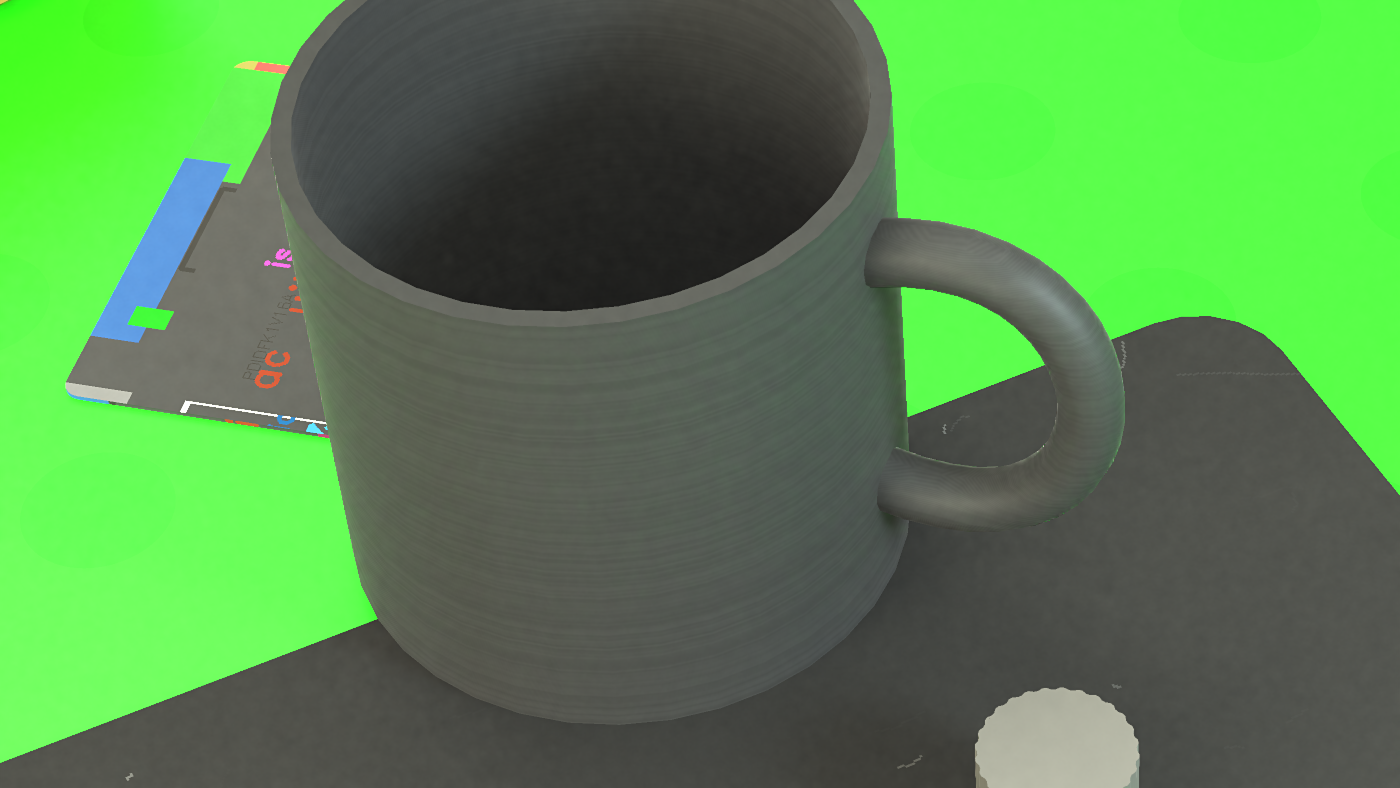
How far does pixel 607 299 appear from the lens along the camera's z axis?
627 mm

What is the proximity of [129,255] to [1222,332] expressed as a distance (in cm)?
18.8

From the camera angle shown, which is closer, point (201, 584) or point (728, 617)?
point (728, 617)

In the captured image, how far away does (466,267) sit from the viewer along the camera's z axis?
610 millimetres

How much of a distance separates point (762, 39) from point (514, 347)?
85 millimetres

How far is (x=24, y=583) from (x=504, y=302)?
90mm

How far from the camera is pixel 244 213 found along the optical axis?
2.154ft

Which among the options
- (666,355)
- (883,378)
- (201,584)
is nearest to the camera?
(666,355)

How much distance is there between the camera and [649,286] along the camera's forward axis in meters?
0.625

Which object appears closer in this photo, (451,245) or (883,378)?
(883,378)

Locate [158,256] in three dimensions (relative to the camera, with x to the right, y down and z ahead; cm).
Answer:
(-9.3, -2.4, 65.1)

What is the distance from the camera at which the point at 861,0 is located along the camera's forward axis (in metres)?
0.686

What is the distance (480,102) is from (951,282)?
9.6 cm

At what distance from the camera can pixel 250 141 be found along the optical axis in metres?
0.670

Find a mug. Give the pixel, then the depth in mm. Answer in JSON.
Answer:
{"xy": [656, 426], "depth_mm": 526}

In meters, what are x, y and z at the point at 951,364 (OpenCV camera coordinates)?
(0.041, -0.005, 0.620)

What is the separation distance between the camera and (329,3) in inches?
27.40

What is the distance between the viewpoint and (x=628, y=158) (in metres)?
0.605
